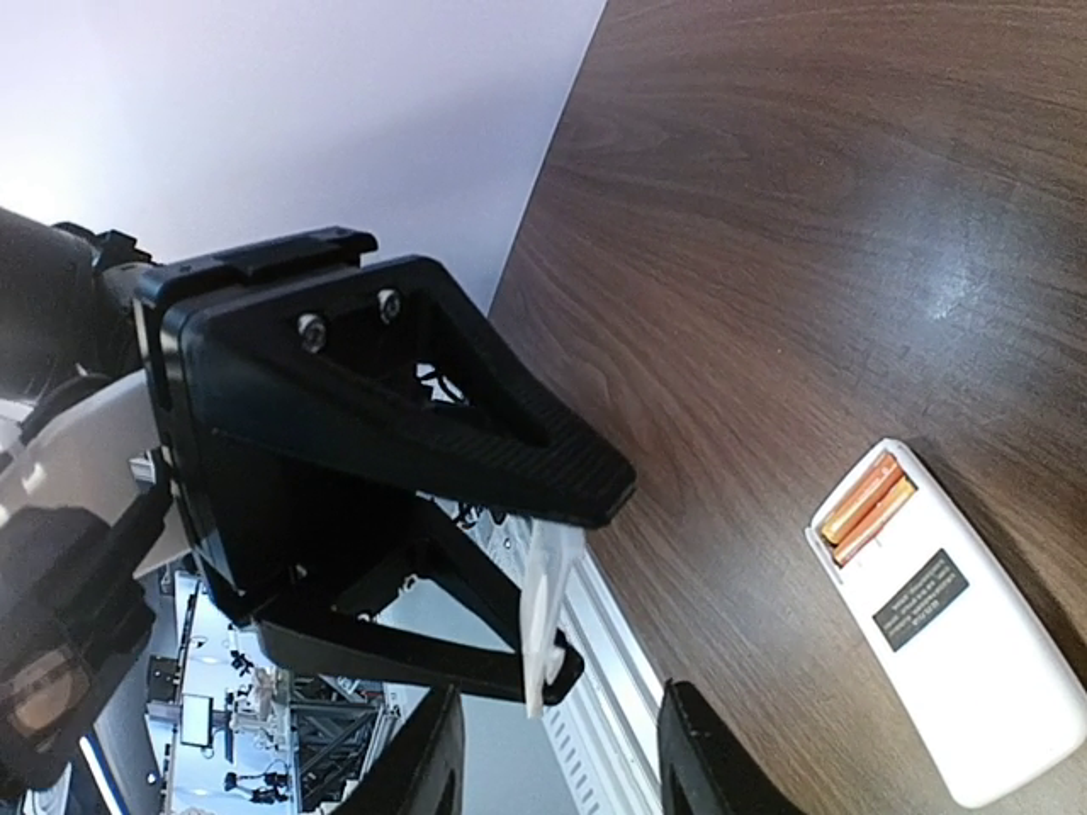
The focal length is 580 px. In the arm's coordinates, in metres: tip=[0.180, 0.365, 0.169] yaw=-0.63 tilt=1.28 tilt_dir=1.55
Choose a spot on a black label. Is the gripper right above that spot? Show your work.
Black label: pixel (938, 584)
Going straight down, the gripper lands at: (932, 656)
Gap right in the image ≈ 0.007 m
Gap up in the image ≈ 0.023 m
Image right, in the arm's axes = (cos(yaw), sin(yaw)) = (cos(-0.63), sin(-0.63)) = (0.808, -0.589)
Image up, in the arm's axes = (-sin(yaw), cos(yaw)) = (0.589, 0.808)
Move = gap right × image right + gap up × image up = 0.007 × (0.808, -0.589) + 0.023 × (0.589, 0.808) = (0.019, 0.014) m
Target = tip + move = (0.180, 0.365) + (0.019, 0.014) = (0.199, 0.379) m
Length of the move = √(0.019² + 0.014²) = 0.024 m
Lined up (within 0.02 m)? 0.024 ≥ 0.02, so no
